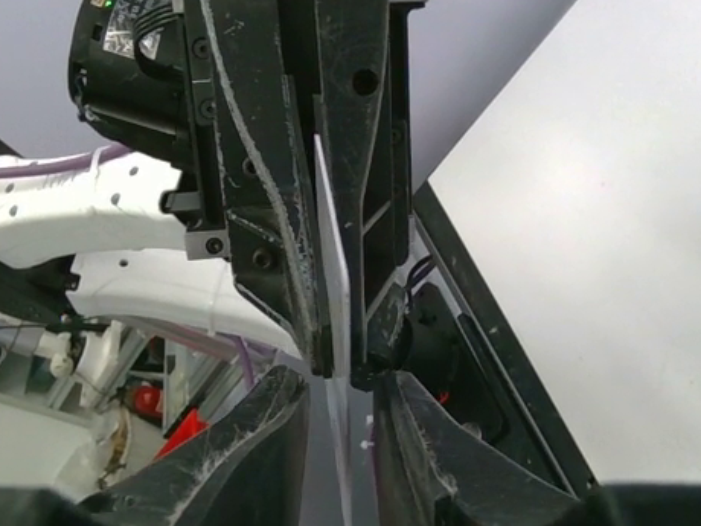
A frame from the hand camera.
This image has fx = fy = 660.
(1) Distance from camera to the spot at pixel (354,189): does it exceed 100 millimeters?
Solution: Yep
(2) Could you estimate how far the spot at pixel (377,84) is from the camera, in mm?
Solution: 187 millimeters
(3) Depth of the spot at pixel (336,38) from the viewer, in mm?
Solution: 186 millimeters
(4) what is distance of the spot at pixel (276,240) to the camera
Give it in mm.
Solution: 199 millimeters
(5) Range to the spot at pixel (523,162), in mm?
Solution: 638 millimeters
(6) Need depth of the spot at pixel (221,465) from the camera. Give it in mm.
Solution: 85 millimeters
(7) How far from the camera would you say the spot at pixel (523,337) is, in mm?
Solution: 547 millimeters
